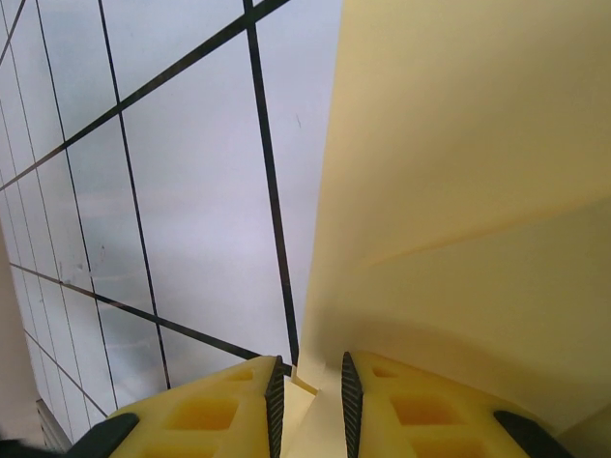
How far is the paper at (x=461, y=190) located from the surface at (x=64, y=428)? Roughly is fine. Say it as you would aloud. -> Fifty-five centimetres
Give me the depth of the paper at (x=461, y=190). Roughly is fine. Say it as you would aloud. -> Seven centimetres
In the actual world, the surface at (x=248, y=400) is how far from the surface at (x=288, y=265)? Roughly is fine. Say it as you would aloud. -> Four centimetres
Out of the surface at (x=145, y=415) and the surface at (x=64, y=428), which one is the farther away? -> The surface at (x=64, y=428)
Along the optical axis, what's the offset from the surface at (x=248, y=400) to the surface at (x=72, y=188)? Roughly is fine. Say it as you would aloud. -> Eighteen centimetres
